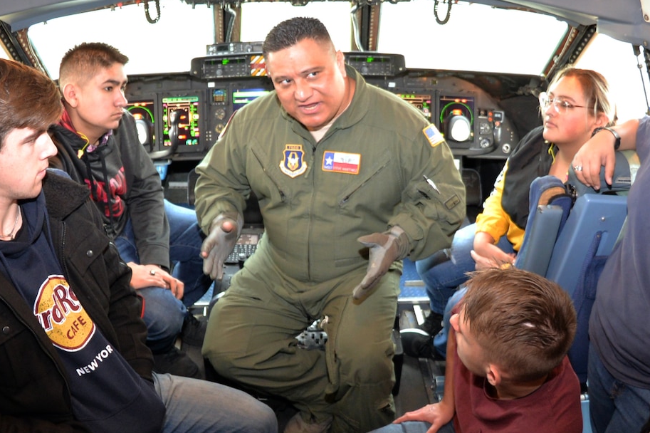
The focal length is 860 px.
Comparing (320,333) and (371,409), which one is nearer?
(371,409)

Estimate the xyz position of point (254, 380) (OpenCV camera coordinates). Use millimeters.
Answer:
(-275, 642, 3306)

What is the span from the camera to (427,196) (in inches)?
133

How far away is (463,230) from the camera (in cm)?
412

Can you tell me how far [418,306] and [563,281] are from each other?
5.15ft

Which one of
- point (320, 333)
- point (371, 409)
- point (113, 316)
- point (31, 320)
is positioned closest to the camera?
point (31, 320)

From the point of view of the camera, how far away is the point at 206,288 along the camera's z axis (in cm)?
451

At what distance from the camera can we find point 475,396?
2362 mm

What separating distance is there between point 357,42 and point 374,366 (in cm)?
279

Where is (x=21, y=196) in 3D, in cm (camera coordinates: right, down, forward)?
(-74, -5, 209)

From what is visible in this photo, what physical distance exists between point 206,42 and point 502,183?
255 cm

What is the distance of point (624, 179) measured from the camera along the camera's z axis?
2.84m

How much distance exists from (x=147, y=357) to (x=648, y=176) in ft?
5.03

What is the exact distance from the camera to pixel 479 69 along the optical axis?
5226 millimetres

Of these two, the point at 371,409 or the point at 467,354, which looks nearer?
the point at 467,354

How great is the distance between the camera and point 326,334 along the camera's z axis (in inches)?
141

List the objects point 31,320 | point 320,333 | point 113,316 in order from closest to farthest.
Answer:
point 31,320 → point 113,316 → point 320,333

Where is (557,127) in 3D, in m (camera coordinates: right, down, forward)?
(0.89, -0.34, 3.31)

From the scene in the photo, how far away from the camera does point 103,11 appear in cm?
499

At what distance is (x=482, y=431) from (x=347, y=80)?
159 centimetres

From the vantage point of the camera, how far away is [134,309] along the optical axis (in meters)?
2.54

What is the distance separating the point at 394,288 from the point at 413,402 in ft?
2.28

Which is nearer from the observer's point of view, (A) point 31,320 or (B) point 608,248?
(A) point 31,320
